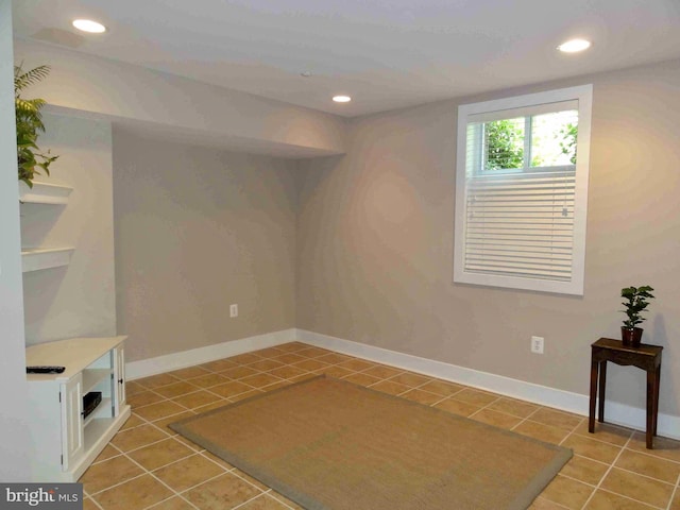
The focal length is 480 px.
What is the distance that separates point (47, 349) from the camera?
293cm

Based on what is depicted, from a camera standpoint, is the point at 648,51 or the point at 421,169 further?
the point at 421,169

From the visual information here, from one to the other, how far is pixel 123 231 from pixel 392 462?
9.22 ft

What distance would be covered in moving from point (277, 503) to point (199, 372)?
2.16 meters

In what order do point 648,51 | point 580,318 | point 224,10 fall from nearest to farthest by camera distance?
point 224,10 < point 648,51 < point 580,318

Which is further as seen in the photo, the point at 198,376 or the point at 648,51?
the point at 198,376

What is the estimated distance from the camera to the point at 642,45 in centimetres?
274

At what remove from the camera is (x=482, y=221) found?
12.9 ft

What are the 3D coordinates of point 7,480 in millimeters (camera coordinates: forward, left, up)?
(1969, 1358, -924)

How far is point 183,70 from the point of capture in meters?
3.30

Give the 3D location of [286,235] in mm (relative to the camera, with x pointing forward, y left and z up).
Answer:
(5328, 594, 218)

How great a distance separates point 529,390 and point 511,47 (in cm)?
246

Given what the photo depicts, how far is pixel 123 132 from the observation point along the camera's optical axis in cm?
379

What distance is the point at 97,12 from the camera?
2377 mm

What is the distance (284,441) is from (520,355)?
6.36ft

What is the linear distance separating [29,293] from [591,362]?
3.62 m

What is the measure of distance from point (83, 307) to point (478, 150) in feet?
10.5

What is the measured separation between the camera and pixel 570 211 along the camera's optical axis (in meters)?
3.46

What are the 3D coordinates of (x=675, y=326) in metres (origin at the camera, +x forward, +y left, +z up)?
(3.06, -2.13, -0.46)

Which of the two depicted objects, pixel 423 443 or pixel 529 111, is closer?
pixel 423 443

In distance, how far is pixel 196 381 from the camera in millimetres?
4016

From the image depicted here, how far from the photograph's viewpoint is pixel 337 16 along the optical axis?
240 centimetres

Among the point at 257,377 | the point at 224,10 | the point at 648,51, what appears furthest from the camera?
the point at 257,377
